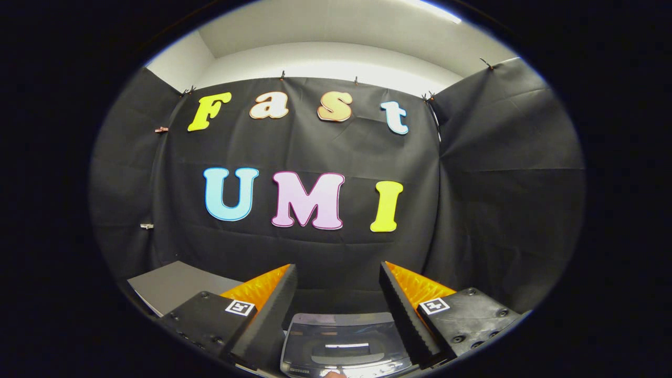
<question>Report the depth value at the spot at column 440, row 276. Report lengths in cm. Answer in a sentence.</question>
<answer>That's 76.3 centimeters.</answer>
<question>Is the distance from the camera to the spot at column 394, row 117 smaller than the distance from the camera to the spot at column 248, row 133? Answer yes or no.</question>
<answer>No</answer>
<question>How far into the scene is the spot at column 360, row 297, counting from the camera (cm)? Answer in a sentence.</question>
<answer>It's roughly 82.2 centimeters from the lens.</answer>
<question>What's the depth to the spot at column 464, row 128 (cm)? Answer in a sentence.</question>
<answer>Its depth is about 66.5 centimeters.</answer>
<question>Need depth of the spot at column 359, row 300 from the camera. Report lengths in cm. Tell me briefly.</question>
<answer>81.9 centimeters.</answer>
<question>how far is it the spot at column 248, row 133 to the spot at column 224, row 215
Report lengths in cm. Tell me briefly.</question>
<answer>50.4 centimeters or so.</answer>
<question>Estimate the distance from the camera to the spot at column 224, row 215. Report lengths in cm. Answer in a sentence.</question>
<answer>It's 73.7 centimeters away.</answer>
